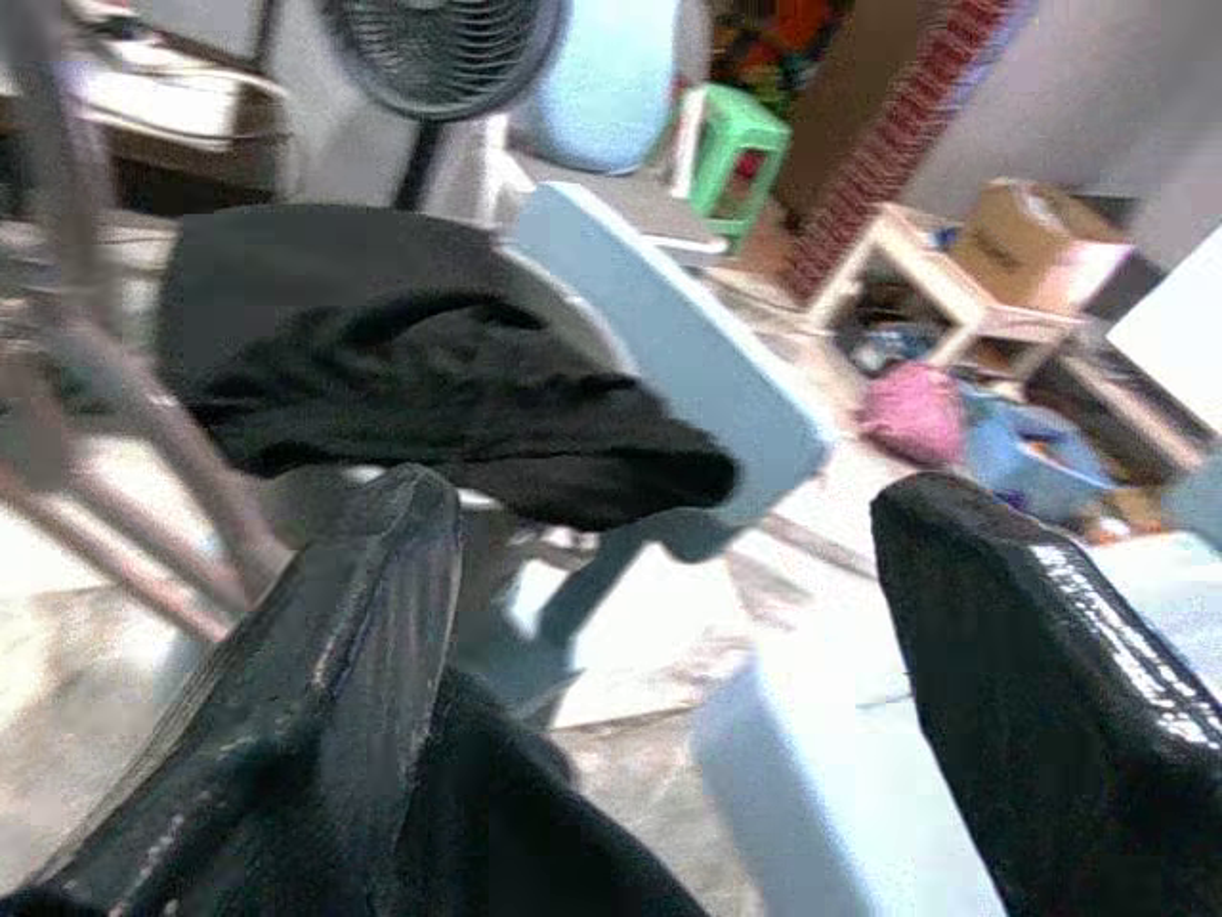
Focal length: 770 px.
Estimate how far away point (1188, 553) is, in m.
1.142
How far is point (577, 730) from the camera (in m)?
1.045
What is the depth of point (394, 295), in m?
0.517
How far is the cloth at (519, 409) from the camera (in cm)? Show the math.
Physical span ≈ 30.9 cm
Edges: (230, 360), (712, 442)
Span in pixels = √((712 - 230)² + (442 - 360)²) = 489 px
Depth = focal length · physical span / span in pixels = 770 · 30.9 / 489 = 48.7 cm
